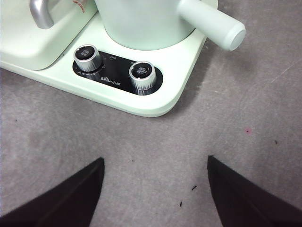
Question: Is the grey table at (156, 142) more than 14 centimetres from where the picture was taken? True or false?
Answer: True.

Question: Need depth of the spot at (41, 56) from the camera. Tell me briefly.
Answer: About 29.2 centimetres from the camera.

Question: how far away is the spot at (68, 202) from the camera in this shot
Tell me briefly.
Answer: It's about 8.2 centimetres away.

